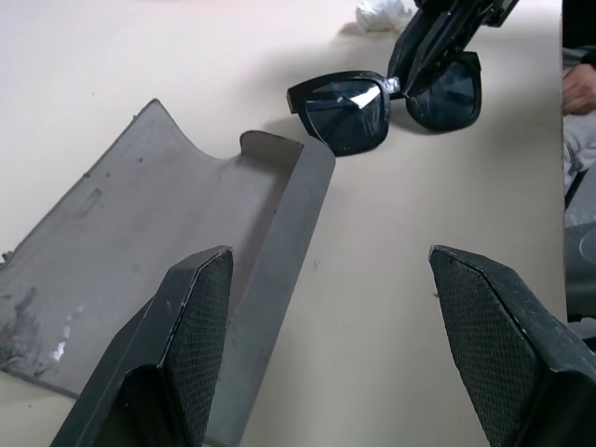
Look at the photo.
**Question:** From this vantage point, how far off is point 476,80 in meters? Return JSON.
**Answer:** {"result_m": 0.251}

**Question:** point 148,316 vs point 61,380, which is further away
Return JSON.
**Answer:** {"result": "point 61,380"}

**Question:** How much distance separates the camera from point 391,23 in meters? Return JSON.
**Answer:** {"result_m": 0.342}

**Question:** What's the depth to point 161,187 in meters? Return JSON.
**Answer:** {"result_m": 0.222}

